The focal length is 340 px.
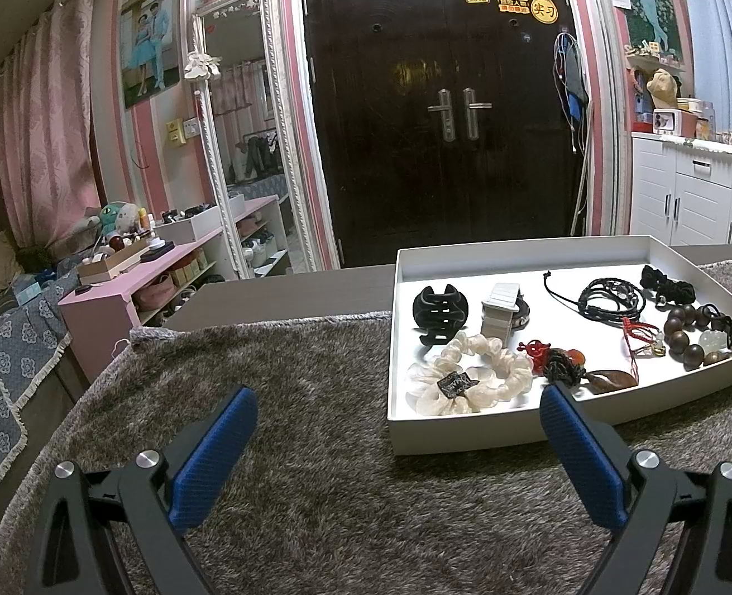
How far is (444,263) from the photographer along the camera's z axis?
37.0 centimetres

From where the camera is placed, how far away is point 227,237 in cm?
154.1

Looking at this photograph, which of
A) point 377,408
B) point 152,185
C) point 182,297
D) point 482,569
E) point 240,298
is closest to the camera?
point 482,569

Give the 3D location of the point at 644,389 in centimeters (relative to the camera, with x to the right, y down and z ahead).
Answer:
(15.7, 5.4, 14.4)

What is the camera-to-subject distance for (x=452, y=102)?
149.2cm

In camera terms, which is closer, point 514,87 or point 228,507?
point 228,507

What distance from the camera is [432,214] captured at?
5.810 ft

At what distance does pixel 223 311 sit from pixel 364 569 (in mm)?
340

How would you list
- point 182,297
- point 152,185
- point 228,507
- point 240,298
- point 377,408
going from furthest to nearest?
point 152,185 → point 182,297 → point 240,298 → point 377,408 → point 228,507

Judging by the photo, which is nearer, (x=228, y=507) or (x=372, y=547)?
(x=372, y=547)

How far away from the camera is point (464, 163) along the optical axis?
5.335ft

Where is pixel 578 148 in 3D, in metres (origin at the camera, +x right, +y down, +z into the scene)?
(1.141, -0.813, 1.487)

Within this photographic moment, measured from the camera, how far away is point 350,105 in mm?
1561

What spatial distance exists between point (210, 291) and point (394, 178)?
1427mm

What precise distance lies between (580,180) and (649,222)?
20.36 inches

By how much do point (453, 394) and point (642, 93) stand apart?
1.77m

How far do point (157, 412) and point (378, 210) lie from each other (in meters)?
1.67

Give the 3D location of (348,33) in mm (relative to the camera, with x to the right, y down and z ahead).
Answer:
(-125, -1342, 1382)

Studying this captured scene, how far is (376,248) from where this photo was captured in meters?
1.90

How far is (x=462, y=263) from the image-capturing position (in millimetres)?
367

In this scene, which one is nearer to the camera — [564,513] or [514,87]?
[564,513]

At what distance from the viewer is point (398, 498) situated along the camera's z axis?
158mm

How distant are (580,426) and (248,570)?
16.4 centimetres
